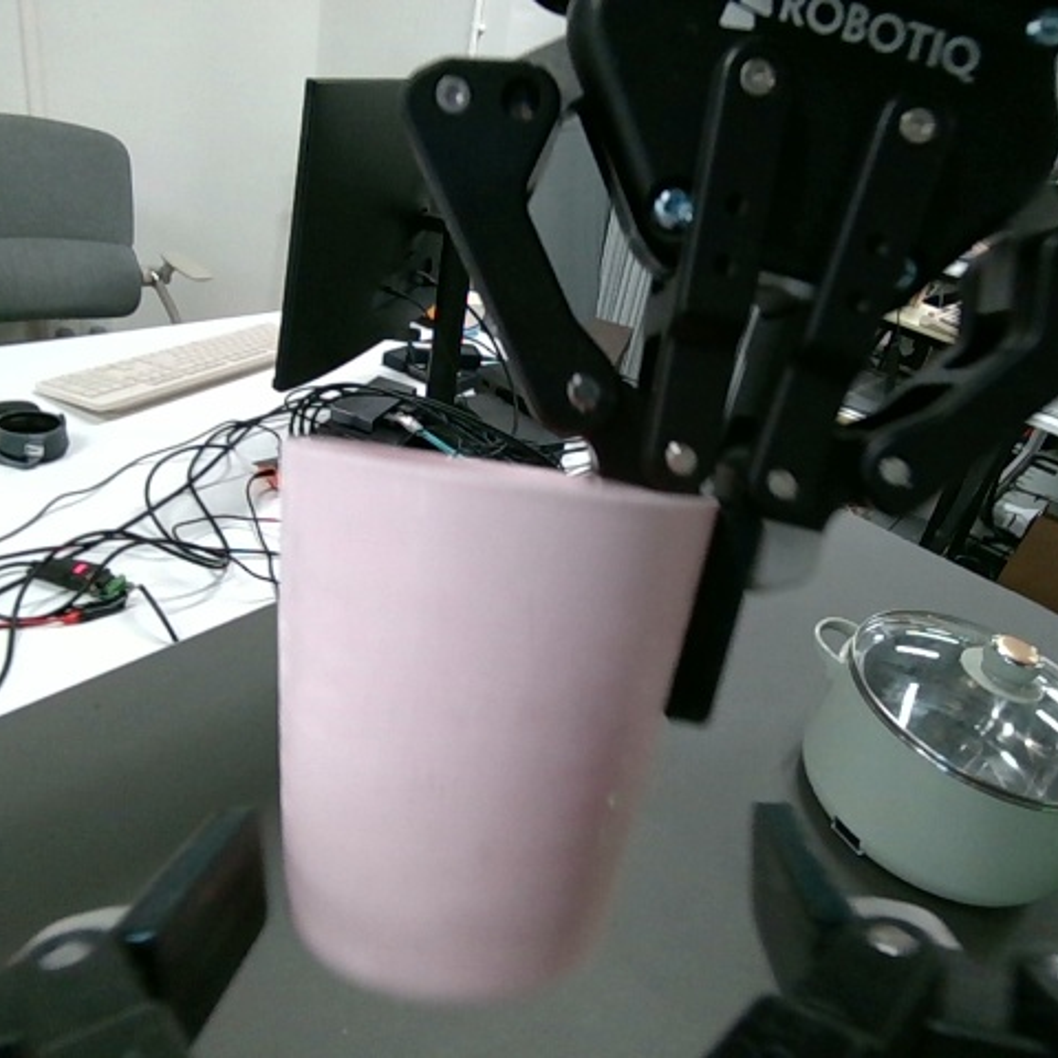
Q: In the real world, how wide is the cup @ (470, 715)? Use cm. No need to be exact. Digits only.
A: 6
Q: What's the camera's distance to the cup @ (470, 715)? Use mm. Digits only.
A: 115
